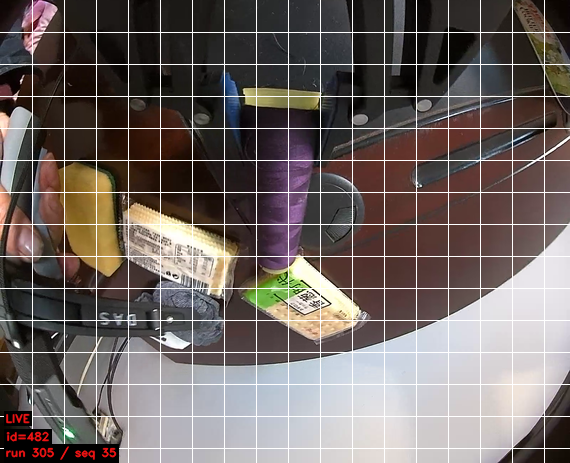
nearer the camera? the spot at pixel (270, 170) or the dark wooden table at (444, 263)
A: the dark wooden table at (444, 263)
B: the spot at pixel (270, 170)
B
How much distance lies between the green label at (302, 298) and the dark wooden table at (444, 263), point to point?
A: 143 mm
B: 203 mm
A
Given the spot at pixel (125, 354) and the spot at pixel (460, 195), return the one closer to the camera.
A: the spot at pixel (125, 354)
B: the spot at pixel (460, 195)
B
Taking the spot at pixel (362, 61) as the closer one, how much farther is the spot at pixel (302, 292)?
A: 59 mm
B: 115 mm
B
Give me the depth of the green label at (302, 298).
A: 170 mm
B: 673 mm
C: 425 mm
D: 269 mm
A
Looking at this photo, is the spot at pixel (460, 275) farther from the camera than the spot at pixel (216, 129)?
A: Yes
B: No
A
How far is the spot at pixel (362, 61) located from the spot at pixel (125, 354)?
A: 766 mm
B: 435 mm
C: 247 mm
A
